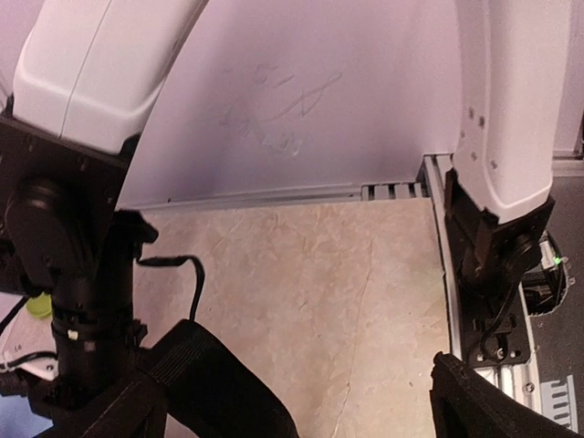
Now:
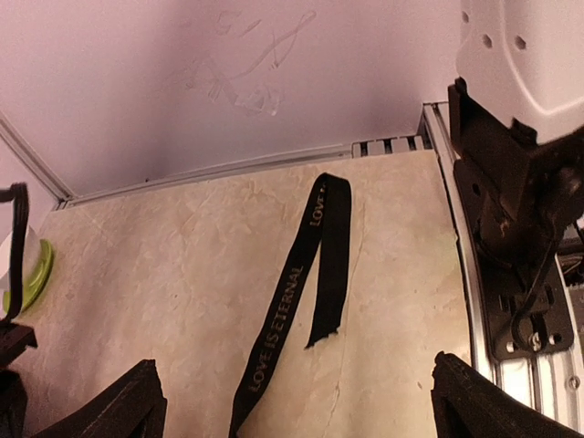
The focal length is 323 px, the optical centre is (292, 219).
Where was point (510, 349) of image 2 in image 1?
[480, 360]
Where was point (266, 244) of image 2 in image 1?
[290, 269]
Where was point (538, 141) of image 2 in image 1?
[500, 222]
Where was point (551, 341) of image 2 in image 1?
[512, 355]
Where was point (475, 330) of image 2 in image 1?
[454, 344]
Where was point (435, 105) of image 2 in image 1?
[434, 156]
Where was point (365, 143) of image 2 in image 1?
[372, 186]
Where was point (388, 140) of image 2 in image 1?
[392, 185]
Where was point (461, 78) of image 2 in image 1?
[454, 170]
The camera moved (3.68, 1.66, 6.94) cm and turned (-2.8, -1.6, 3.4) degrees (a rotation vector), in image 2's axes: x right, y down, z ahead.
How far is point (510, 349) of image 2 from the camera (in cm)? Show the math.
Same point in image 1: (480, 360)
Lens distortion: too large to triangulate
Depth ≈ 17.5 cm
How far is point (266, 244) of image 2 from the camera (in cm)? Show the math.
Same point in image 1: (290, 269)
Lens distortion: small
With the camera's turn undone = (290, 269) rotated by (2.8, 1.6, -3.4) degrees = (301, 253)
Shift in x = 301 - 266 = 35 px
Pixels from centre = 301 - 292 = 9 px
Depth = (focal length * move right - pixels from centre * move ahead) / shift = (323 * 3.68 - 9 * 6.94) / 35 = (1188.64 - 62.46) / 35 = 1126.18 / 35 = 32.2 cm
